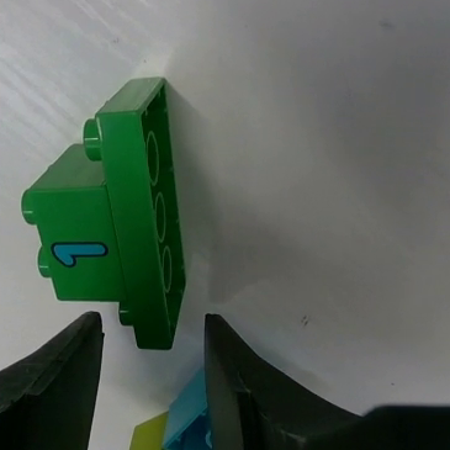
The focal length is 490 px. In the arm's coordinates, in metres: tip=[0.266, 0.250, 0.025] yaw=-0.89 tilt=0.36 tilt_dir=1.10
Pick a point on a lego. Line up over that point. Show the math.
Lego: pixel (102, 206)
Where the gripper would land: (157, 301)
Error right in the picture ≈ -0.005 m
Error up in the picture ≈ 0.049 m
Picture right, in the arm's axes = (cos(yaw), sin(yaw)) = (cos(-0.89), sin(-0.89)) = (0.629, -0.777)
Picture up, in the arm's axes = (-sin(yaw), cos(yaw)) = (0.777, 0.629)
Move = error right × picture right + error up × picture up = -0.005 × (0.629, -0.777) + 0.049 × (0.777, 0.629) = (0.035, 0.035) m
Goal = tip + move = (0.266, 0.250) + (0.035, 0.035) = (0.301, 0.285) m
Distance to move = √(0.035² + 0.035²) = 0.049 m
Already lined up (within 0.02 m)? 0.049 ≥ 0.02, so no
